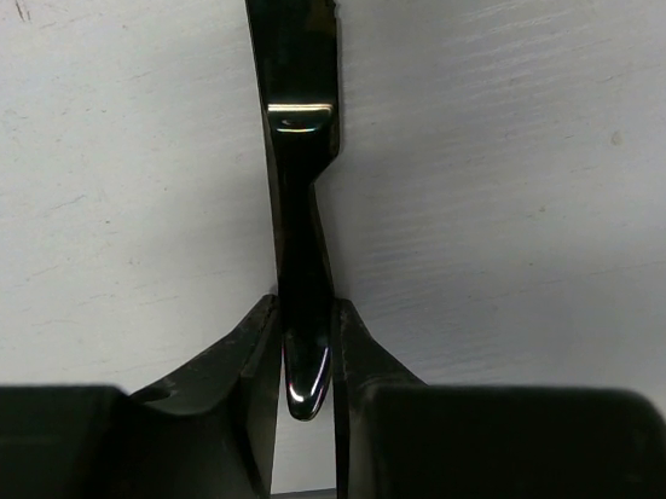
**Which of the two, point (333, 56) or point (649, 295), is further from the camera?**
point (649, 295)

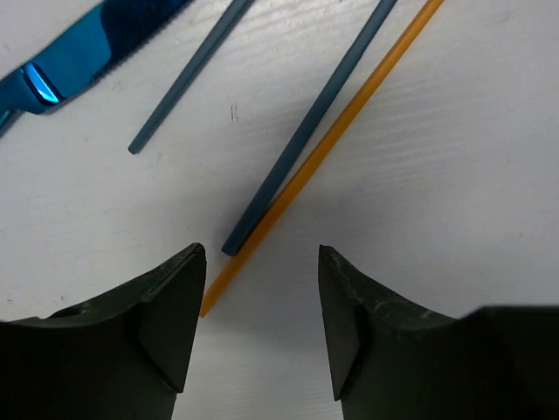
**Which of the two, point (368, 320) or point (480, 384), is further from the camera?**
point (368, 320)

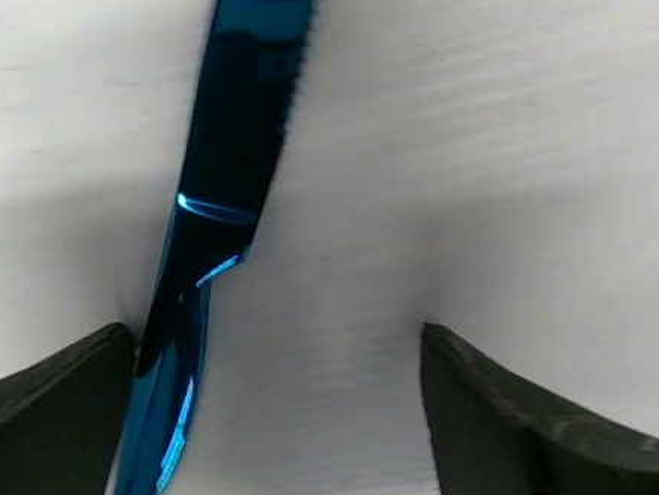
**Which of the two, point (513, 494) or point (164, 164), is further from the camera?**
point (164, 164)

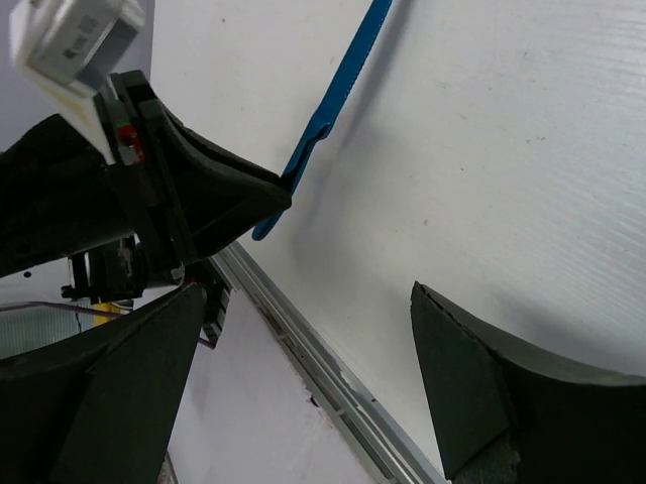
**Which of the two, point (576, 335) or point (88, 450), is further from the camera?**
point (576, 335)

